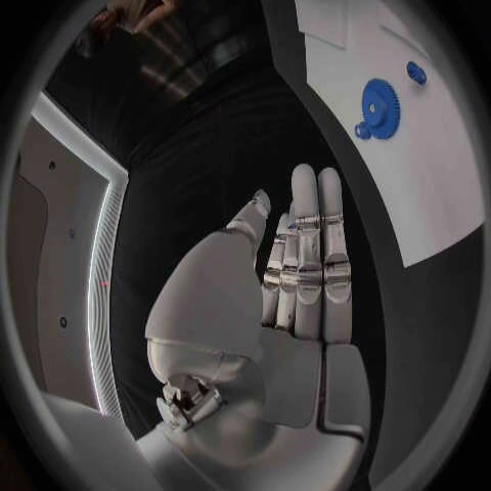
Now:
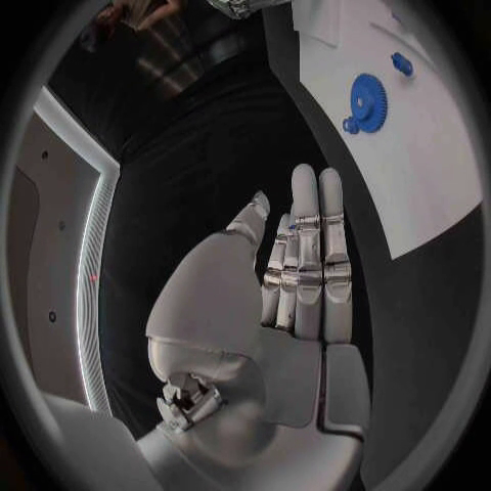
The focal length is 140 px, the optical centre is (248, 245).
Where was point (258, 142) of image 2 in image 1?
[265, 145]
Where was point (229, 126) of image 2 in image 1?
[236, 129]
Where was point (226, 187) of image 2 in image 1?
[235, 192]
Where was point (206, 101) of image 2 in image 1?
[211, 105]
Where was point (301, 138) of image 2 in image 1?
[308, 139]
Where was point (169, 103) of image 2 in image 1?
[174, 109]
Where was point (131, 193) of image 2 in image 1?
[140, 200]
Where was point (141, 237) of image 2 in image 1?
[151, 244]
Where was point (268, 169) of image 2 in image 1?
[276, 172]
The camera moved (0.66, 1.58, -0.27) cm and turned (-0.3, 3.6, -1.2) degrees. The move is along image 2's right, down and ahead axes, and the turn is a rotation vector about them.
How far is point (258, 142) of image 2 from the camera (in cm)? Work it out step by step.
In image 1: (265, 145)
Lens distortion: too large to triangulate
Estimated depth: about 81.5 cm
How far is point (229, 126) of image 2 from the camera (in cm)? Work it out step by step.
In image 1: (236, 129)
Lens distortion: too large to triangulate
Estimated depth: about 90.4 cm
